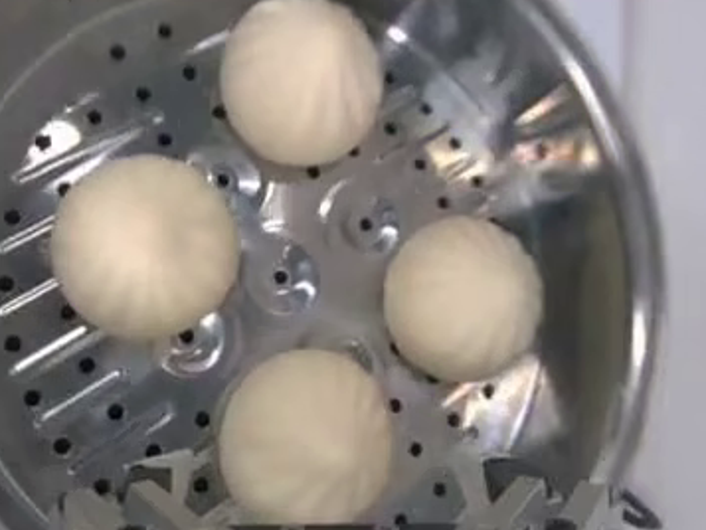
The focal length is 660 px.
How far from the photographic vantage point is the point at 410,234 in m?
0.310

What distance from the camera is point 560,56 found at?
286 mm

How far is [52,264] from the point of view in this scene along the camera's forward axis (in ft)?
0.846

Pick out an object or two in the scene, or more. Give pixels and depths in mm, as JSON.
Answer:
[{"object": "perforated tray", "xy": [287, 281], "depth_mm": 289}]

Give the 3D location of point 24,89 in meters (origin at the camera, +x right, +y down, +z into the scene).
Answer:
(-0.135, -0.072, 0.262)

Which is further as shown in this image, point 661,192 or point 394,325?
point 661,192

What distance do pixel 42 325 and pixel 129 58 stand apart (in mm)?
124

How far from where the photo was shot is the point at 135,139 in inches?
11.12

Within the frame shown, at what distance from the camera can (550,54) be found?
288 millimetres

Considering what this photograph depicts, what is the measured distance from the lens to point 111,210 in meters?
0.233

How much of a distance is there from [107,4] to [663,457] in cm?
45.8

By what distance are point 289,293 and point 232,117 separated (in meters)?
0.080

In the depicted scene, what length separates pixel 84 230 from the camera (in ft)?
0.763

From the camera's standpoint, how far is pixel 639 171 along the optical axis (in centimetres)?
27.2

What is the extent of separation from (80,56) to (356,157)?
129mm

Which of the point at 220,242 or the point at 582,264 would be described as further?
the point at 582,264

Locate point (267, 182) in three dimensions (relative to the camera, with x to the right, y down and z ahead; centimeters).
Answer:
(-3.9, -3.7, 29.7)

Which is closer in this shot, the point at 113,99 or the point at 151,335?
the point at 151,335
